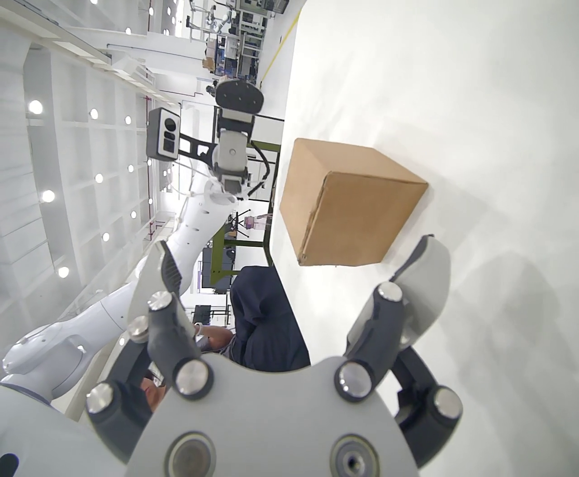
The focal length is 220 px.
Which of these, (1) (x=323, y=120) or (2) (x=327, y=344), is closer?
(2) (x=327, y=344)

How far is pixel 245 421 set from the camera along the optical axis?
0.05m

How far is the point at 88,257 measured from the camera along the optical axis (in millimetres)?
4729

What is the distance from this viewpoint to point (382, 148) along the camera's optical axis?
0.645 feet

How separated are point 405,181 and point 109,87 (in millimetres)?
7107

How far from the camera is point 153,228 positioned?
6692mm

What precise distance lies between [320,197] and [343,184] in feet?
0.06

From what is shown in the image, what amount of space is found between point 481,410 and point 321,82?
40.9 cm

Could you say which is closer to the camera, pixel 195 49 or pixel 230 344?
pixel 230 344

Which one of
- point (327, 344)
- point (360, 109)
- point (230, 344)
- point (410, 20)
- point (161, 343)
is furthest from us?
point (230, 344)

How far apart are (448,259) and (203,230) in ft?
1.57

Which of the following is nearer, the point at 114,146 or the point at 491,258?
the point at 491,258

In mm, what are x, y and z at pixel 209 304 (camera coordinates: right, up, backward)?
(-1902, -1896, -5508)

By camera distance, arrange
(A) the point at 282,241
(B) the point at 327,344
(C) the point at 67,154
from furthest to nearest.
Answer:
(C) the point at 67,154 → (A) the point at 282,241 → (B) the point at 327,344

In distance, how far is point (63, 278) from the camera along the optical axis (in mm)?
4061

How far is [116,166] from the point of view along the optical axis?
5.35 meters

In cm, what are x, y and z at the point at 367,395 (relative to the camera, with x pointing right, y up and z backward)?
(2.1, -4.1, -5.1)

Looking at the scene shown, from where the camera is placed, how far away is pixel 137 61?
4271 millimetres

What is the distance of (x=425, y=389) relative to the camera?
67mm

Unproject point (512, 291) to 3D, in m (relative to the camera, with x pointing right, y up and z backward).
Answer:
(0.113, -0.030, -0.096)

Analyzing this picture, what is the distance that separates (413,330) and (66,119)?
609.5cm

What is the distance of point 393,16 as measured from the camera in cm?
17.6

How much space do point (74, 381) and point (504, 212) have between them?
68.9 cm
